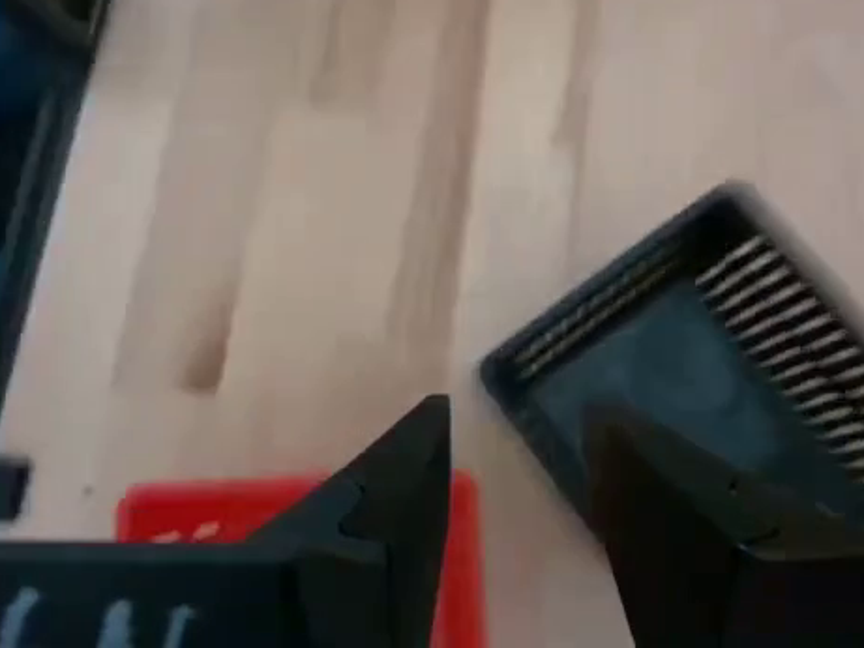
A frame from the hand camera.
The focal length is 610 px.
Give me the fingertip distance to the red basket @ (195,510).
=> roughly 146 millimetres
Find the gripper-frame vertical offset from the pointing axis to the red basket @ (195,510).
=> Go 78 millimetres down.
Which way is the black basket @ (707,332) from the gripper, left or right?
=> Should be right.
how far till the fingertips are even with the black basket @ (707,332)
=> The black basket @ (707,332): 132 millimetres.
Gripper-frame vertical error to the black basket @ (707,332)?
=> Move the gripper 37 millimetres down.
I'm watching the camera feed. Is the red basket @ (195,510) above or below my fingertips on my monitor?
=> In the image, the red basket @ (195,510) is below the fingertips.
